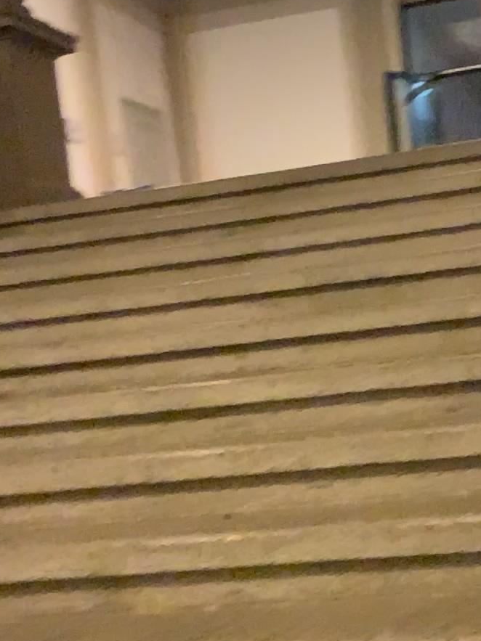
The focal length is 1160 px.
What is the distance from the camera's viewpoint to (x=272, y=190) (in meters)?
4.65

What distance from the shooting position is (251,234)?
423 centimetres

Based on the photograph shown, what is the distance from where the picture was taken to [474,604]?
82.7 inches

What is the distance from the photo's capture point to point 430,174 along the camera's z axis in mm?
4355

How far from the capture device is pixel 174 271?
4072 mm
